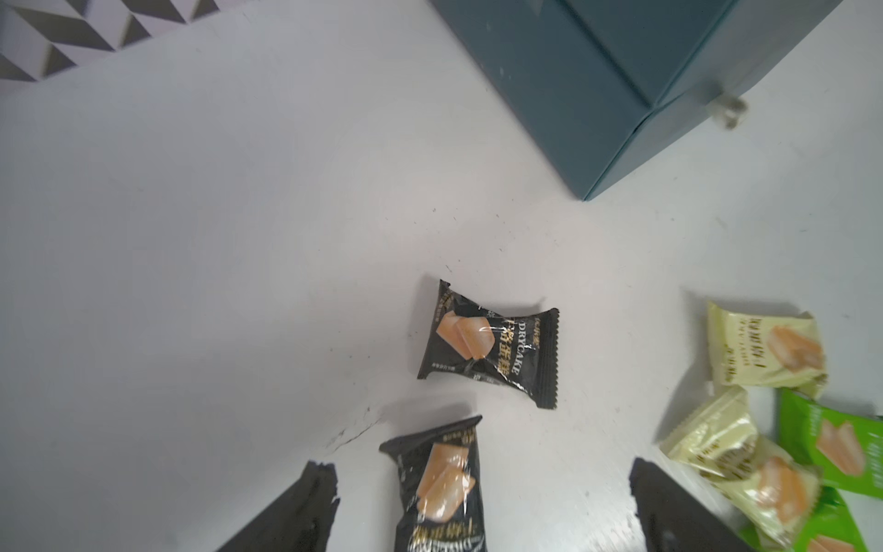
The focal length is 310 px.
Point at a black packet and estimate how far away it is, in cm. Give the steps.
Location: (513, 343)
Edge pixels: (430, 329), (556, 359)
Apparent span = sqrt((556 - 430)^2 + (359 - 329)^2) = 130 px
Real span: about 7.9 cm
Distance from the camera = focal length * real span / apparent span = 310 * 7.9 / 130 = 18.8 cm
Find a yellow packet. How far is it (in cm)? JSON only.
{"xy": [715, 441], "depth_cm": 18.6}
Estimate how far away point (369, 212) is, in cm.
21.7
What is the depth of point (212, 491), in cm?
16.9
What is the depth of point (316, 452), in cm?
17.7
